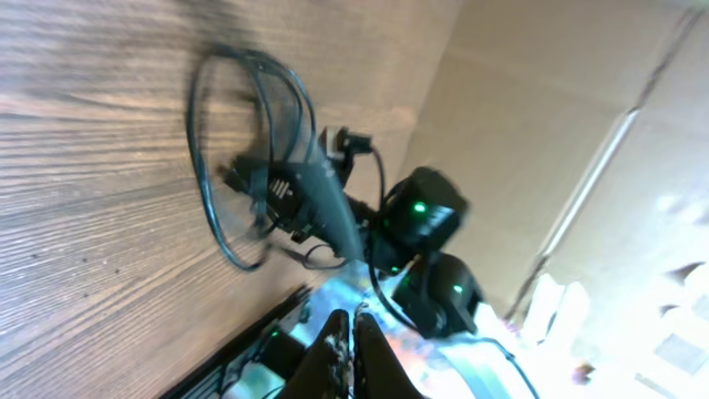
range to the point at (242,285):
488 millimeters
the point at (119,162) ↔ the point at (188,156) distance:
60 millimeters
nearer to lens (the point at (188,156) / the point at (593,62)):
the point at (188,156)
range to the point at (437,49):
809 millimeters
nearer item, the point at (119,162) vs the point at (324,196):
the point at (119,162)
